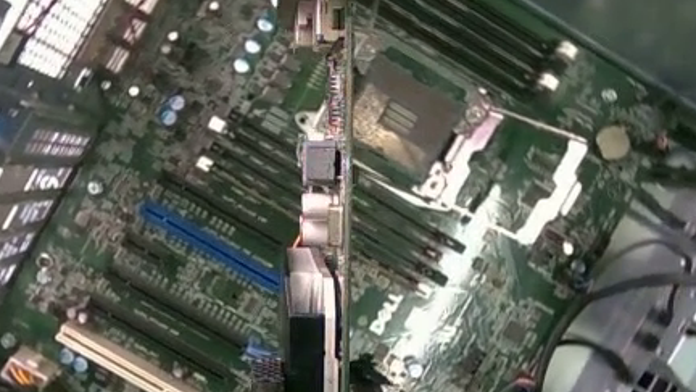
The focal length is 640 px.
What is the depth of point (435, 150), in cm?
36.0
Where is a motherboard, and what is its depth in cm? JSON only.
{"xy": [503, 141], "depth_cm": 36.5}
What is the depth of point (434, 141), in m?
0.36
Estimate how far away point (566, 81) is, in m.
0.36
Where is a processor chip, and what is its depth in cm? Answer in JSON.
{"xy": [406, 120], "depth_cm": 36.0}
